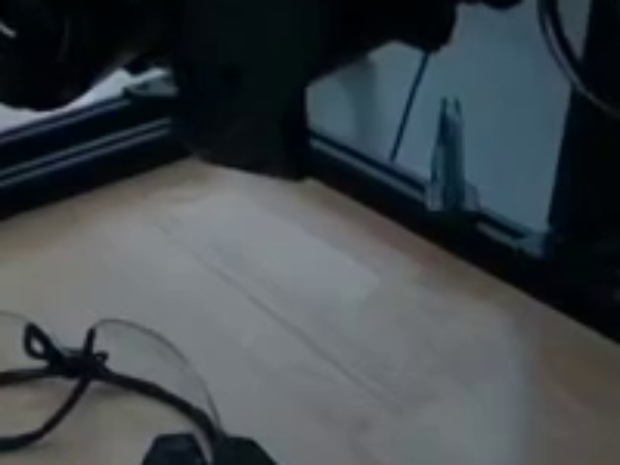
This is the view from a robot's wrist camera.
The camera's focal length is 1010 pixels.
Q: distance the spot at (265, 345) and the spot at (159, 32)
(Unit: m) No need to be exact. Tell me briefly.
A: Measured point to point, the spot at (265, 345) and the spot at (159, 32) are 0.21 m apart.
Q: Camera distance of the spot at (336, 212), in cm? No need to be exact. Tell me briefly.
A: The camera is separated from the spot at (336, 212) by 55 cm.
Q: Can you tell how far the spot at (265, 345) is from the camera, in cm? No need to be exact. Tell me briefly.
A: The spot at (265, 345) lies at roughly 44 cm from the camera.
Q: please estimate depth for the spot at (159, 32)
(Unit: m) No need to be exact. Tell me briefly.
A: From the lens, the spot at (159, 32) is about 0.26 m away.
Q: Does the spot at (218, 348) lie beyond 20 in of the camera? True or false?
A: false
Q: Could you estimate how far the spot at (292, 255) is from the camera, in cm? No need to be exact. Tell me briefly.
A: The spot at (292, 255) appears at a camera distance of 51 cm.
